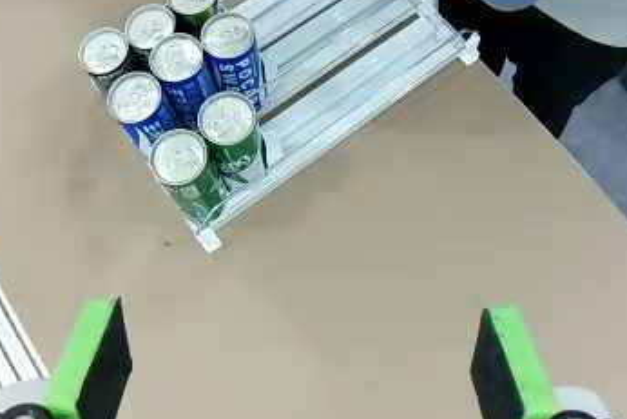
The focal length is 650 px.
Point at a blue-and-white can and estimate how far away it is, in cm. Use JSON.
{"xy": [176, 60], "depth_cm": 59.7}
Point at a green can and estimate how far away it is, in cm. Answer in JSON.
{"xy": [229, 124], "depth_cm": 57.1}
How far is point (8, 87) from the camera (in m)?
0.763
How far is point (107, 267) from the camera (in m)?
0.670
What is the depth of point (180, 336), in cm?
63.8
